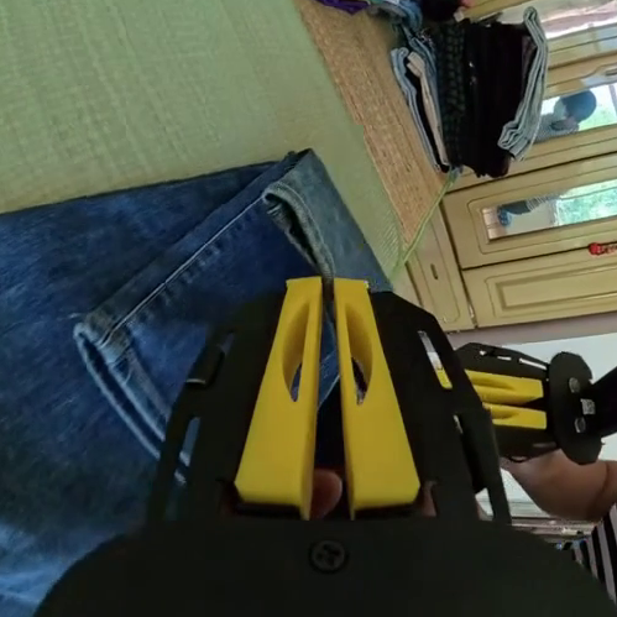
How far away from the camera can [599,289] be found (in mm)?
1820

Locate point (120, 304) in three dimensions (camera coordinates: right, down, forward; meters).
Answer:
(-0.186, -0.003, 0.318)

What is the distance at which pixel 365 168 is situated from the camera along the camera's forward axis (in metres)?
0.832

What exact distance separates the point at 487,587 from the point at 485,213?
90.90 inches

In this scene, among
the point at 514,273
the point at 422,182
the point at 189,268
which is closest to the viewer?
the point at 189,268

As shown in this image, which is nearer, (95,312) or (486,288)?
(95,312)

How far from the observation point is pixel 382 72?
1085 millimetres

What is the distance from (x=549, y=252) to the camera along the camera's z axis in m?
1.870

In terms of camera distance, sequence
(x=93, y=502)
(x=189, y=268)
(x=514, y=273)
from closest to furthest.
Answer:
(x=93, y=502)
(x=189, y=268)
(x=514, y=273)

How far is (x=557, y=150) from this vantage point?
153.1 centimetres

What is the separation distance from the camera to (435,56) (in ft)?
3.599

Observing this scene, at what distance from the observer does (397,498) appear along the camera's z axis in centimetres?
6.3

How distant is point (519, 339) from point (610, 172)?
52.00 inches

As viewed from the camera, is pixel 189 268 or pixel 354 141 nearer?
pixel 189 268

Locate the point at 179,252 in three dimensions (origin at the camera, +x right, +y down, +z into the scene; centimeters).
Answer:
(-14.7, -6.2, 37.9)

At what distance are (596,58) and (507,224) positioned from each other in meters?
1.155

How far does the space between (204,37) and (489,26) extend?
117.7 cm

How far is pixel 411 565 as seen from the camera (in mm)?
47

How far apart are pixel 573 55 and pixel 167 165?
6.810 ft

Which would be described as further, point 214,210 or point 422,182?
point 422,182

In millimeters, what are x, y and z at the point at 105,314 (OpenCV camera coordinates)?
(-194, 7, 303)

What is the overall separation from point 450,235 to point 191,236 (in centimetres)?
209.1

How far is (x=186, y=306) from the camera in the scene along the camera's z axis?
1.232 ft
